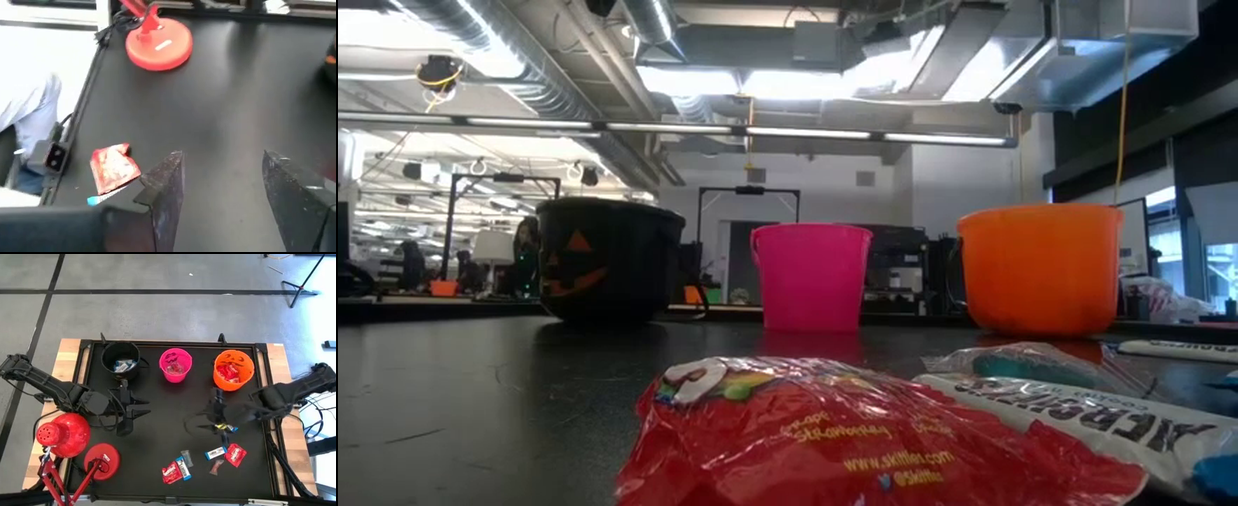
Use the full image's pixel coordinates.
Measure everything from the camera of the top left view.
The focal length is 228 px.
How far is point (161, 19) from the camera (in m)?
0.541
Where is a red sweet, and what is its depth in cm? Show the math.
Location: (115, 168)
Edges: (93, 173), (135, 162)
Size in pixels = sqrt((135 - 93)^2 + (173 - 162)^2) = 43 px
Physical size: about 7.3 cm
Distance from the camera = focal length * physical size / size in pixels = 228 * 7.3 / 43 = 38.7 cm
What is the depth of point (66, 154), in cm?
39.4
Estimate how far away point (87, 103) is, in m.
0.455
